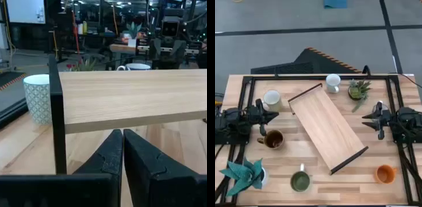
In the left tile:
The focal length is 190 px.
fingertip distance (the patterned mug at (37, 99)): 14.5 in
